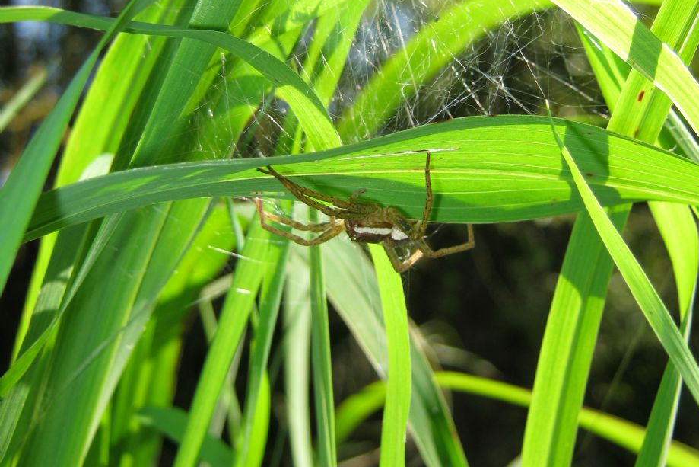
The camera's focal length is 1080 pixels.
**Question:** Tell me the actual length of the spider at (x=360, y=222). Report lengths in m. Digits only.
**Answer:** 0.052

**Question:** So how far away from us is the spider at (x=360, y=222) in this picture? Report lengths in m. Digits only.
**Answer:** 0.250

**Question:** Give the depth of the green grass blade at (x=391, y=177) relative to the camera. Report lengths in m. Digits only.
**Answer:** 0.221

